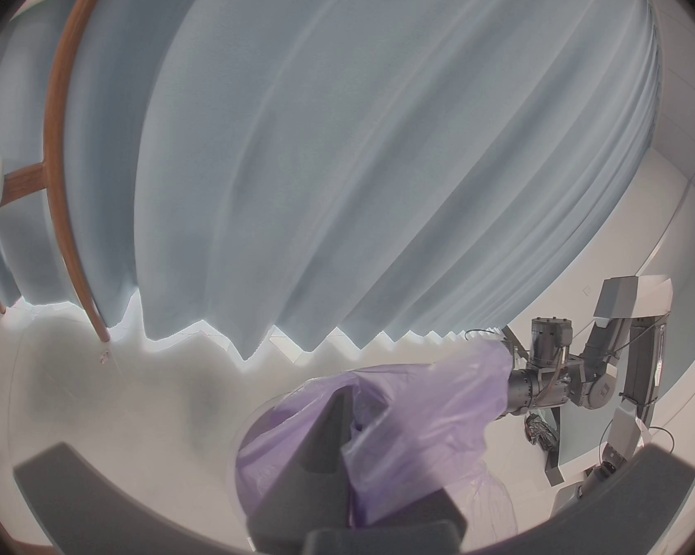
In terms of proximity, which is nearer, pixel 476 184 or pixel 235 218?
pixel 235 218

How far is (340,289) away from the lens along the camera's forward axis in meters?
0.460

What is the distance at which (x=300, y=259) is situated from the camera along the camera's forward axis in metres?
0.319

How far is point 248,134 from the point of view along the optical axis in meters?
0.244

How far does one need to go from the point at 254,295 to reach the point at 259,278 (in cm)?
4.1

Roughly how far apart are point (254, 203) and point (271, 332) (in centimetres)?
39.9

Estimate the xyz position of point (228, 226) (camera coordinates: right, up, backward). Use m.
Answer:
(-0.208, 0.090, -0.338)

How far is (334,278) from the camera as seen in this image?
0.457 meters

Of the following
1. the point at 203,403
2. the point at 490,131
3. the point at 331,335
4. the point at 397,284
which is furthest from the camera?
the point at 331,335

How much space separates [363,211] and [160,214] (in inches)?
12.67

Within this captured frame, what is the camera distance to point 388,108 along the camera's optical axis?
0.198 metres

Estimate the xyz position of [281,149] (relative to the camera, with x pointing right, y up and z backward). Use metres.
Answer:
(-0.089, 0.174, -0.256)

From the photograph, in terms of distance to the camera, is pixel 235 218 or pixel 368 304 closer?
pixel 235 218

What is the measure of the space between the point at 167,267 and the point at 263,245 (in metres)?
0.170

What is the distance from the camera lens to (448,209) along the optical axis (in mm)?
464

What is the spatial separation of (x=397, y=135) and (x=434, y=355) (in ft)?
3.142

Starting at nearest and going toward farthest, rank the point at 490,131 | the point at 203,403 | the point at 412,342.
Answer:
the point at 490,131 < the point at 203,403 < the point at 412,342

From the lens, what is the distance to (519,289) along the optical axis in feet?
3.609

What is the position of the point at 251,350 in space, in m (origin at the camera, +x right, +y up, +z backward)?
(-0.225, -0.169, -0.458)

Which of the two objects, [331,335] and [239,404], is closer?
[239,404]

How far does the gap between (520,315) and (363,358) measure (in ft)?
6.219

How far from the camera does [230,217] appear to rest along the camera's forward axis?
1.080 feet

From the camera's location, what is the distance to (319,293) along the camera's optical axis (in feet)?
1.596
